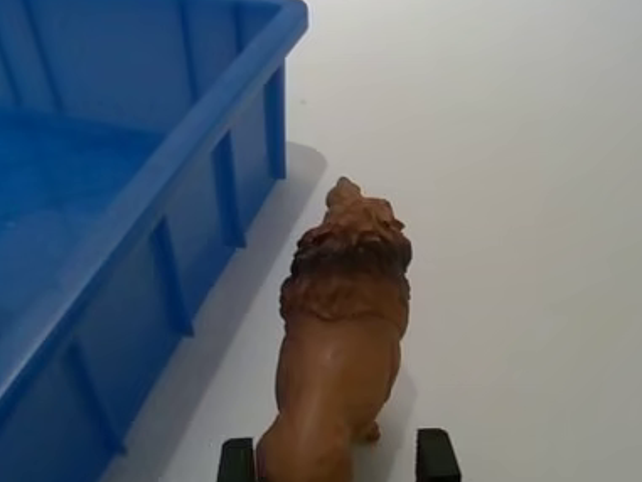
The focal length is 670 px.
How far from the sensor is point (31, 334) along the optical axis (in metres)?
0.136

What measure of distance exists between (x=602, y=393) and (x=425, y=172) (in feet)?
0.422

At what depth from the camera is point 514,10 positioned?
425 mm

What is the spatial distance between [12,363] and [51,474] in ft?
0.143

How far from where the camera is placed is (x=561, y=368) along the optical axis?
0.223 m

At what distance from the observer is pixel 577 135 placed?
32.7 centimetres

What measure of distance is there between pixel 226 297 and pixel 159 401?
0.160ft

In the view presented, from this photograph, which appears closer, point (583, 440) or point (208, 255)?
point (583, 440)

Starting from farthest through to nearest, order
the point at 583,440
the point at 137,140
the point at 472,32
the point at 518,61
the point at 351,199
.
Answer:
the point at 472,32, the point at 518,61, the point at 137,140, the point at 583,440, the point at 351,199

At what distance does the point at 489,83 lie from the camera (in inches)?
14.27

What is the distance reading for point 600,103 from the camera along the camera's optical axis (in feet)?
1.143

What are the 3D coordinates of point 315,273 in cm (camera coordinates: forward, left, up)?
(16.5, 0.1, -0.8)

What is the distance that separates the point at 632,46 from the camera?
393 mm

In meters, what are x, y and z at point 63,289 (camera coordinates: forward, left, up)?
(0.147, 0.057, -0.011)

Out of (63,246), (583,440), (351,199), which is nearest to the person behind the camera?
(351,199)

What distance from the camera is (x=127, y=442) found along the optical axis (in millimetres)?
196

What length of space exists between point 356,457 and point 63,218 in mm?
157

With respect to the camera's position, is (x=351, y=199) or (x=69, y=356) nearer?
(x=69, y=356)

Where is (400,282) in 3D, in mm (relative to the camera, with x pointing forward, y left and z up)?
(171, -20, -11)

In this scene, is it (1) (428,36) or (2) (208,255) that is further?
(1) (428,36)

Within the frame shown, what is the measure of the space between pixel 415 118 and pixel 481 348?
0.480 feet

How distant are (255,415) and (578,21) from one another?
1.097 ft

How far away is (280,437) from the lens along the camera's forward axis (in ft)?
0.510
